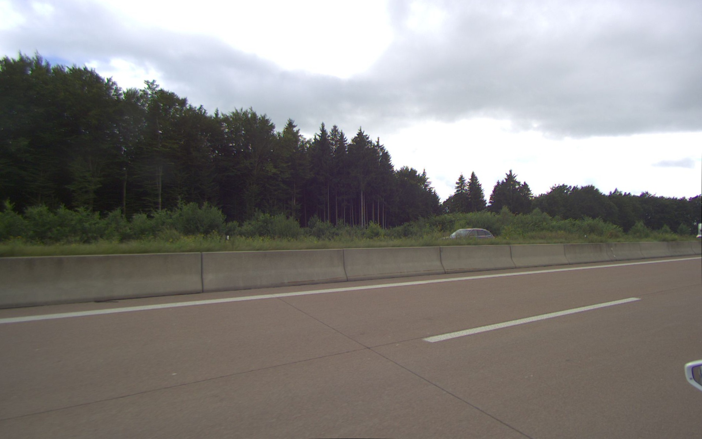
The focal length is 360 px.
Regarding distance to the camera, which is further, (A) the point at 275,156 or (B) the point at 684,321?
(A) the point at 275,156

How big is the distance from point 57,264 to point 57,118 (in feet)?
192

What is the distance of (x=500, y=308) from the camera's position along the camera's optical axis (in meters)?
6.32

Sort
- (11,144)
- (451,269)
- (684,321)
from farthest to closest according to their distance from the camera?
(11,144) → (451,269) → (684,321)

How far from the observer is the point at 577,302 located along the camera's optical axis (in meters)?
6.82

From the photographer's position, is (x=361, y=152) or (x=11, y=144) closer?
(x=11, y=144)

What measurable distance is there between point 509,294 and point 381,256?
362 centimetres

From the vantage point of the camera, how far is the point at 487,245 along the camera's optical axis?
1265 cm

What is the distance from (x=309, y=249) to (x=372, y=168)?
231 ft

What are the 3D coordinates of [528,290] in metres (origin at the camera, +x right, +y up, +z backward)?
(3.96, -1.49, -8.16)

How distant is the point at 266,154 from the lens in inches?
2669

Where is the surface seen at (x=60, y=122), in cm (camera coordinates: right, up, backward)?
(-4186, 1372, -5144)

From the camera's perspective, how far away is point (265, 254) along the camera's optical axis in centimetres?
848

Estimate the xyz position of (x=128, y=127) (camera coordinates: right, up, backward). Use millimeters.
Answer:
(-35167, 14155, -56322)

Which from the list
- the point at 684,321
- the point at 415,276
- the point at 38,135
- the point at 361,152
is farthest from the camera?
the point at 361,152

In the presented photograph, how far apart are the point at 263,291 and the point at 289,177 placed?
211 feet

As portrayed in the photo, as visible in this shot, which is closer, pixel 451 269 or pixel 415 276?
pixel 415 276

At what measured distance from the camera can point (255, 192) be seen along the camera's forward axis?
6750 centimetres

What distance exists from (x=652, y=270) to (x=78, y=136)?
6477 centimetres

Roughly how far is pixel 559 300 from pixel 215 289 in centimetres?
699

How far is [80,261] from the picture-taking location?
6.69 meters

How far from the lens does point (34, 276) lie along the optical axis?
6.27 meters

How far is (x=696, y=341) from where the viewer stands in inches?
188
